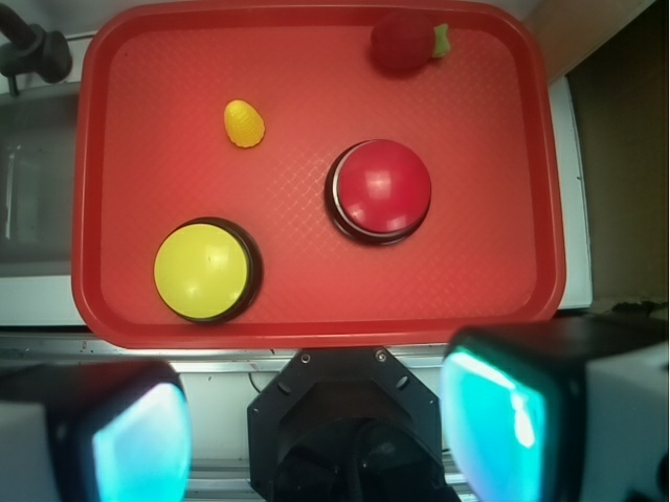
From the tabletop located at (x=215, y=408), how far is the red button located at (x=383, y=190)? 22.3 centimeters
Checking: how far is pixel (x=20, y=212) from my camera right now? 29.0 centimeters
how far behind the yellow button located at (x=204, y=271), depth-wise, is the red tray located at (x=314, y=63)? 5.1 centimeters
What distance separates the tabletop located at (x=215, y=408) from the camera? 28.3 centimeters
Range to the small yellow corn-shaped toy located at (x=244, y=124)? 26.7 centimeters
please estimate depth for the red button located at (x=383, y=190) 26.0 centimeters
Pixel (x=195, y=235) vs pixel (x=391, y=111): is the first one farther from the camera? no
